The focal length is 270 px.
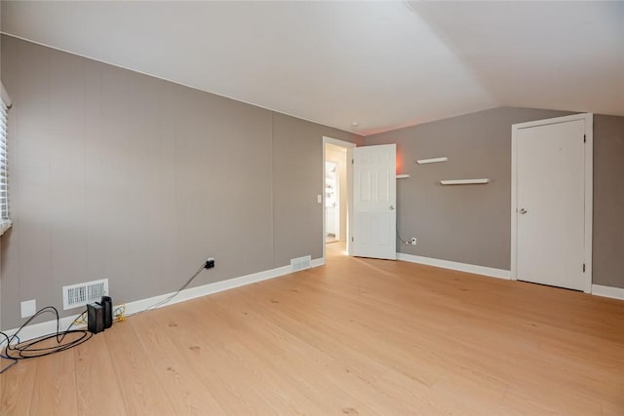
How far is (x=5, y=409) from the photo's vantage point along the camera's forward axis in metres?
1.44

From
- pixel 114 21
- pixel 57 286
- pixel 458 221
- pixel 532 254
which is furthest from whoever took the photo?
pixel 458 221

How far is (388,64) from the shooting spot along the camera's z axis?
8.23 feet

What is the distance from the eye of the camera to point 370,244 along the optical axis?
5039 mm

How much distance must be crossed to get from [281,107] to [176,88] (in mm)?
1328

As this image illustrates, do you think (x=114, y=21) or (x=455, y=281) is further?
(x=455, y=281)

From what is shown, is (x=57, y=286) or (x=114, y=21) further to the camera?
(x=57, y=286)

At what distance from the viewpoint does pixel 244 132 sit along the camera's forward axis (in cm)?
354

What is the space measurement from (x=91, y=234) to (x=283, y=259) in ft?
7.51

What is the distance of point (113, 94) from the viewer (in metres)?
2.55

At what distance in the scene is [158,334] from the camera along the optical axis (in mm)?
2250

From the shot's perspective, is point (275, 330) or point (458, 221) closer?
point (275, 330)

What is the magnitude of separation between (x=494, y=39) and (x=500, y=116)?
7.43ft

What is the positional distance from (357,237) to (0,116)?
4.67 m

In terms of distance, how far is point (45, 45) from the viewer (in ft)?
7.29

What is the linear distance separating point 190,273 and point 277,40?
252 centimetres

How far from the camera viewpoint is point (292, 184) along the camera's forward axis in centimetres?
414

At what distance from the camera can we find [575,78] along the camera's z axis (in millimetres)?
2289

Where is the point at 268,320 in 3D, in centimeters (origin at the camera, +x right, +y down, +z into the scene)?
(-41, 105, 252)

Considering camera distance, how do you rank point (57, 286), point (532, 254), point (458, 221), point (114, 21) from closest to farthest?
point (114, 21)
point (57, 286)
point (532, 254)
point (458, 221)

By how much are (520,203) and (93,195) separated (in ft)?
16.3

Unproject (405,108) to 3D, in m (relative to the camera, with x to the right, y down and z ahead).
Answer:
(1.31, -1.40, 3.80)

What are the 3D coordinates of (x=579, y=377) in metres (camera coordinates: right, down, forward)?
(1.67, 1.06, 1.68)
